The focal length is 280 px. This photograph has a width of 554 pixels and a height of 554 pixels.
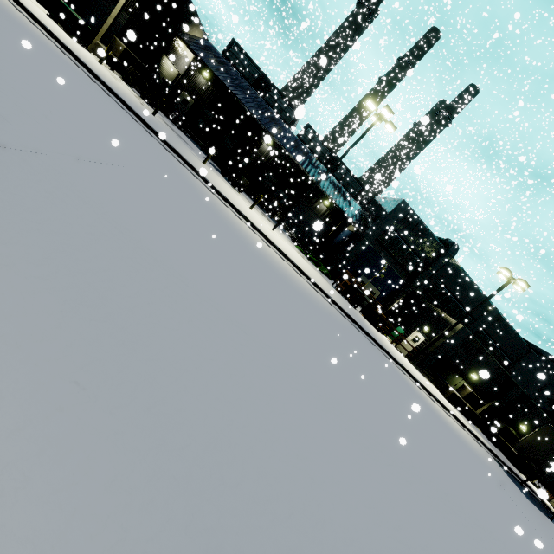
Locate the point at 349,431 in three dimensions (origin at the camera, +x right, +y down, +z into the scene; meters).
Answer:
(1.33, 2.84, 5.09)

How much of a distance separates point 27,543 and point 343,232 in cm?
3452

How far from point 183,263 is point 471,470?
13175 millimetres

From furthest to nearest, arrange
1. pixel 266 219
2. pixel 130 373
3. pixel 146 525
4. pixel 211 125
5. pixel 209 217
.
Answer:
pixel 211 125 > pixel 266 219 > pixel 209 217 > pixel 130 373 > pixel 146 525

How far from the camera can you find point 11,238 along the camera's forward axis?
8.70 feet

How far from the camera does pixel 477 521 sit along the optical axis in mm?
6730

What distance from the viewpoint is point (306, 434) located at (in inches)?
155

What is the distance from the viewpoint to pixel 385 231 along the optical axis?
27453 mm

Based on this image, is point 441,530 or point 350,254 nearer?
point 441,530

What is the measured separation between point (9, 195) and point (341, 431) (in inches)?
225

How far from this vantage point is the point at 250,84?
32.1 metres

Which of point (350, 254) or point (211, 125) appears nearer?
point (350, 254)

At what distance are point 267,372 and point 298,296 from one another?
6279mm

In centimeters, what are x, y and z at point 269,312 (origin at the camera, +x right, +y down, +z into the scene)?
(-18, 86, 667)

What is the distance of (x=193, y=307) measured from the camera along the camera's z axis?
13.8 feet

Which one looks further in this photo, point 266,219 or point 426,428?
point 266,219

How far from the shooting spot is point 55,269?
9.10 ft

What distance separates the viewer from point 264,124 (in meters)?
25.7

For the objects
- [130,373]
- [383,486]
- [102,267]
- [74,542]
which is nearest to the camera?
[74,542]

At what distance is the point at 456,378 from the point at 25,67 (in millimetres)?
30139

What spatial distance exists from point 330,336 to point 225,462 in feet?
24.4

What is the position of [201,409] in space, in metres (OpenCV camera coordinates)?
(-0.77, 1.35, 2.82)

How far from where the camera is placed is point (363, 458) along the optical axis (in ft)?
15.5
